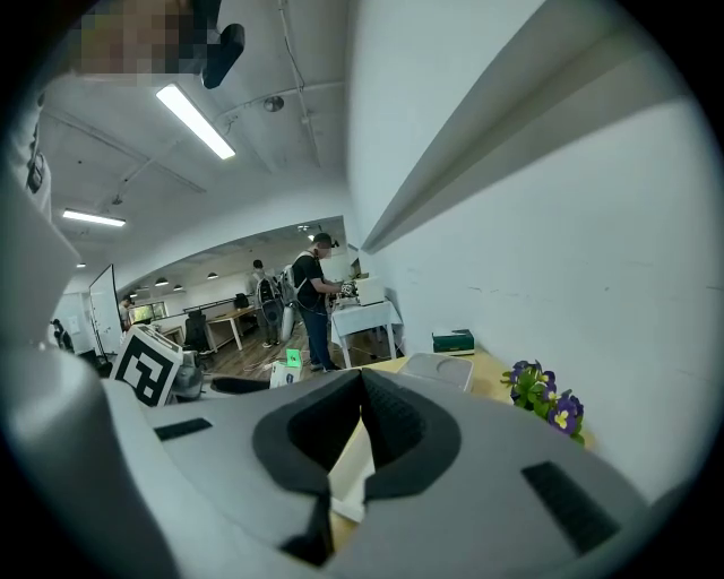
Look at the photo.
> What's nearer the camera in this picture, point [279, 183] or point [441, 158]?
Point [441, 158].
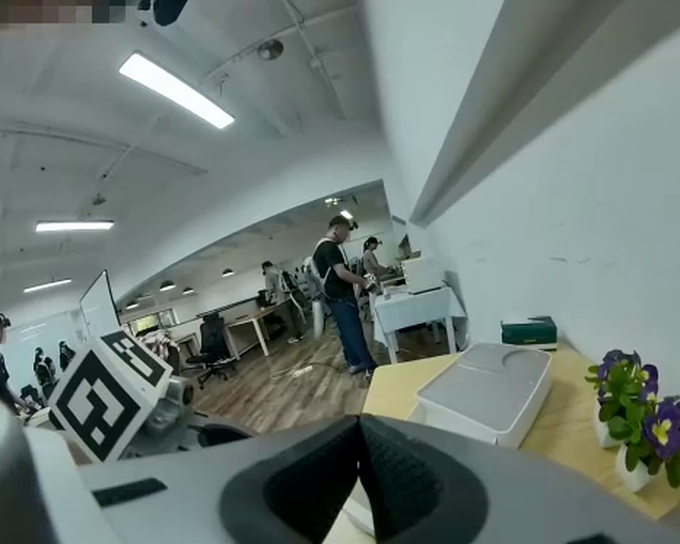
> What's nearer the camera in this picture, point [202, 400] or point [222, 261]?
Point [202, 400].
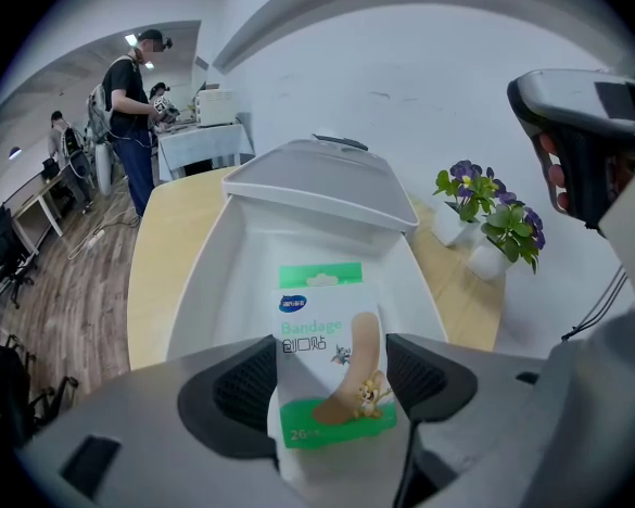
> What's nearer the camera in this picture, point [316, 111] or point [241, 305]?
Point [241, 305].
